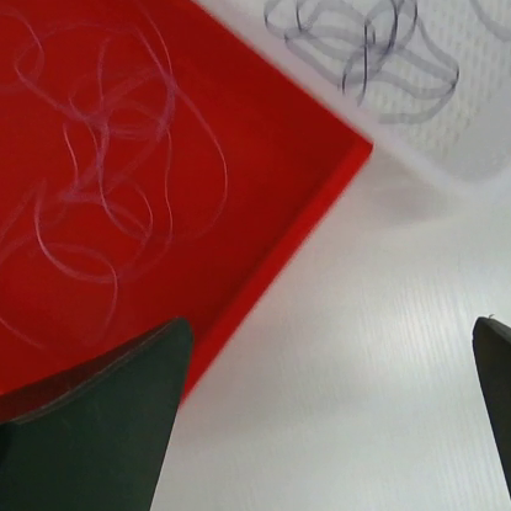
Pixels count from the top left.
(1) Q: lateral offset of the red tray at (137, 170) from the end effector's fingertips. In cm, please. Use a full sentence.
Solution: The left/right gap between the gripper fingers and the red tray measures 14.6 centimeters to the left.
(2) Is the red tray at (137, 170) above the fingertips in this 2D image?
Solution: Yes.
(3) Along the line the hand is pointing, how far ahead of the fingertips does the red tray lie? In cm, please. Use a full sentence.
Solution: The along-axis distance from the fingertips to the red tray works out to 23.7 centimeters.
